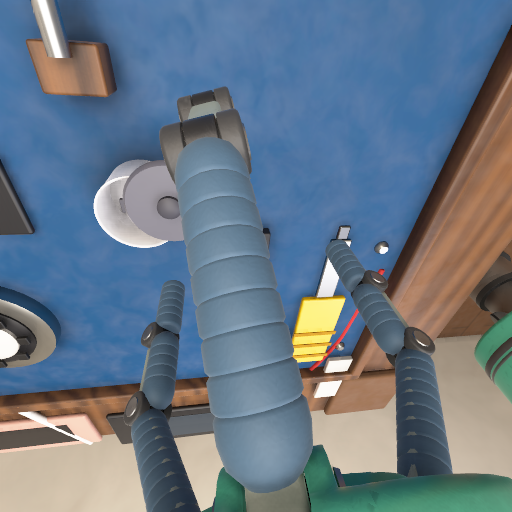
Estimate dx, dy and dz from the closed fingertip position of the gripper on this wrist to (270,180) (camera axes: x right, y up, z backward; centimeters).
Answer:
(2.7, 8.4, -19.8)

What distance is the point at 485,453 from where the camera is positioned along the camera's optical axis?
1.553m

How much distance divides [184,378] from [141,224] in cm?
45.8

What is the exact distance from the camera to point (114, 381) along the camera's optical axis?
61.5 centimetres

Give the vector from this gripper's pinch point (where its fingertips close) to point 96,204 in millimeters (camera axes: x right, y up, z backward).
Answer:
(-166, 40, -130)

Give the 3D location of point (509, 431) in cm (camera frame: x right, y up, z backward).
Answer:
(149.3, -103.3, -165.4)

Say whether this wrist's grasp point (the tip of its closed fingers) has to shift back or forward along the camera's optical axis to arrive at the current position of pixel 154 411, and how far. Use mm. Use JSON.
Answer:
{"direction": "back", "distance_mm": 44}

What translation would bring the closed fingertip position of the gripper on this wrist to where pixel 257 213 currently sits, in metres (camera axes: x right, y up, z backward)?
(0.008, -0.008, 0.120)

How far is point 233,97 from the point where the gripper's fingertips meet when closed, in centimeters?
20.6

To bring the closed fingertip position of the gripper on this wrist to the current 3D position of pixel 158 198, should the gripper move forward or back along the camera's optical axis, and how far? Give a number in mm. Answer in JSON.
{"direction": "forward", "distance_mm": 126}

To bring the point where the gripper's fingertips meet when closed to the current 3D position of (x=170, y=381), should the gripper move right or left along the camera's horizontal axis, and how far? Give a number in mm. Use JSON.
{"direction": "left", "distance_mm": 36}

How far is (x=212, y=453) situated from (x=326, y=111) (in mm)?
1680

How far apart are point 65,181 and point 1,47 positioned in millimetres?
130

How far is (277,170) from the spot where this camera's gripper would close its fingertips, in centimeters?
21.6

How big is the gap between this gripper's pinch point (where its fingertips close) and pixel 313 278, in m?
0.347

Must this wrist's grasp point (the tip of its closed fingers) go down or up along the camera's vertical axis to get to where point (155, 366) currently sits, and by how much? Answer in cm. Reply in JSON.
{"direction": "down", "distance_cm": 7.3}

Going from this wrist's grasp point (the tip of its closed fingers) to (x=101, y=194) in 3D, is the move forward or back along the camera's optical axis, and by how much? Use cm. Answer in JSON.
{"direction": "forward", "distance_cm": 13.8}

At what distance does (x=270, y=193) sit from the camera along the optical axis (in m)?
0.385

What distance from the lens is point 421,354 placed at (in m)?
0.125

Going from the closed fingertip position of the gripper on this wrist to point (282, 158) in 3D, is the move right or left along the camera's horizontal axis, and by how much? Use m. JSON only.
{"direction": "right", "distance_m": 0.041}
